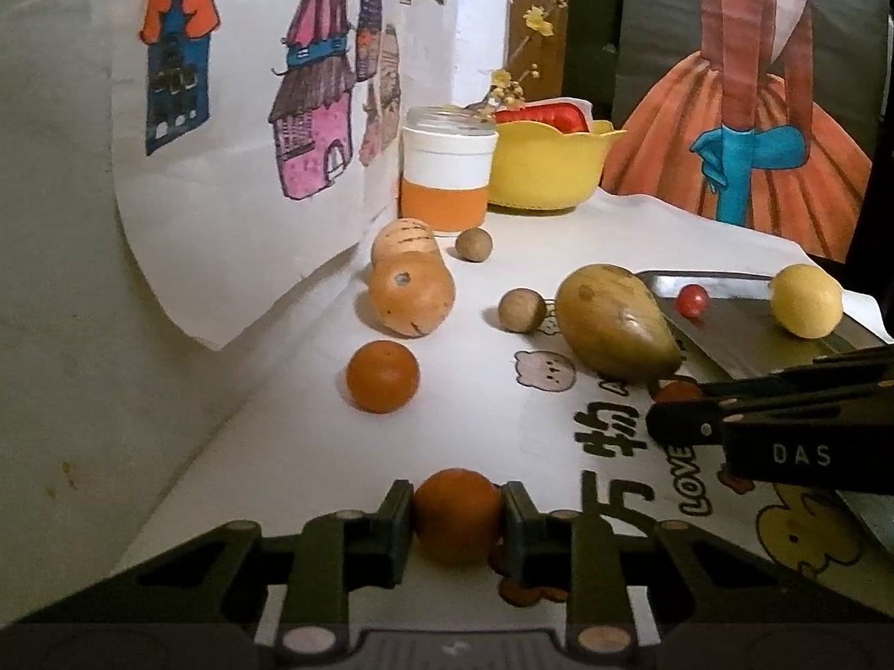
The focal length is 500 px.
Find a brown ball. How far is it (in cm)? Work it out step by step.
Position in the image: (521, 310)
Edge pixels: (522, 288), (522, 332)
Span in pixels = 332 - 288 = 44 px
Physical span ≈ 2.5 cm
Distance from the camera = focal length × physical span / span in pixels = 500 × 2.5 / 44 = 28.4 cm
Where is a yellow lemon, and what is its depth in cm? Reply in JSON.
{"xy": [808, 298], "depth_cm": 29.3}
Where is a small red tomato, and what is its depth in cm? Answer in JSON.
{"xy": [691, 304], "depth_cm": 32.2}
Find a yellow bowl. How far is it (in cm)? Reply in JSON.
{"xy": [544, 169], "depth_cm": 46.0}
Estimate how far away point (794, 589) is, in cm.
6.2
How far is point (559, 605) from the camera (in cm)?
14.3
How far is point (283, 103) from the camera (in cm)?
19.7
